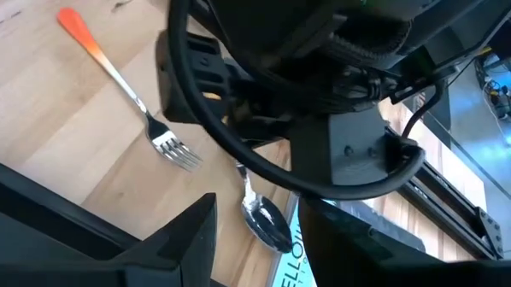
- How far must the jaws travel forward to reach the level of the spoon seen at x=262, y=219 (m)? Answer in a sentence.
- To be level with the spoon seen at x=262, y=219, the gripper must still advance 0.116m.
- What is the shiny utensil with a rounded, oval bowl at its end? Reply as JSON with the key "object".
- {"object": "spoon"}
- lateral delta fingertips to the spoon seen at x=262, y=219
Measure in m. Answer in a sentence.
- Compared with the fingertips, the spoon seen at x=262, y=219 sits off to the side by 0.014m to the right.
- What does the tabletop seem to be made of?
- The tabletop seems to be made of wood.
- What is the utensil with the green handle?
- No green handle; it's orange.
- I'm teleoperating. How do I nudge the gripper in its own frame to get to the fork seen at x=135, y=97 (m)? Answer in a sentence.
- The three-part move needed to put the fingertips on the fork seen at x=135, y=97 is 0.098m to the left, 0.018m up and 0.146m forward.
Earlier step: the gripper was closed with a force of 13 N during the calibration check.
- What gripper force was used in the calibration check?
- 13 N
